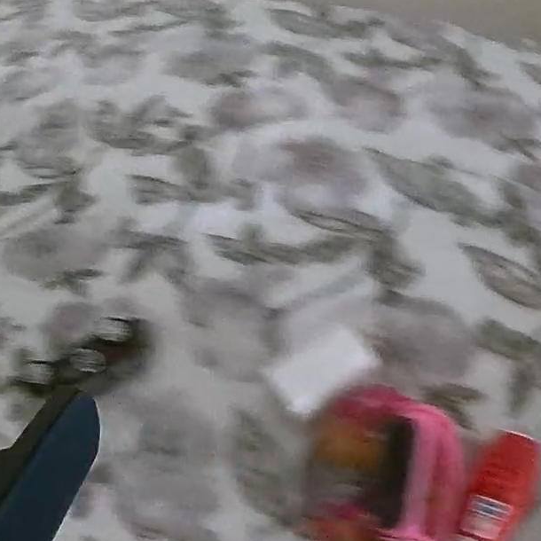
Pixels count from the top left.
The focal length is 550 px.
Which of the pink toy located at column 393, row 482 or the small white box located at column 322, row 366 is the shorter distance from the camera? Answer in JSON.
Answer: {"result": "pink toy"}
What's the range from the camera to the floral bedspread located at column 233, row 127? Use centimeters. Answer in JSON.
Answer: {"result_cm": 35.9}
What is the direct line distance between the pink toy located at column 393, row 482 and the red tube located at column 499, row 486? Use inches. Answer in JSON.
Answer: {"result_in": 2.1}
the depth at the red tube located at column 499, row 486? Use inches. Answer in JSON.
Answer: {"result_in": 8.2}
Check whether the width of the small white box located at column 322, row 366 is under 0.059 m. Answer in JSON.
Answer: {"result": true}
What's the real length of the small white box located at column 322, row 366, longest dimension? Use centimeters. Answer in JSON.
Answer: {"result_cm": 4.4}
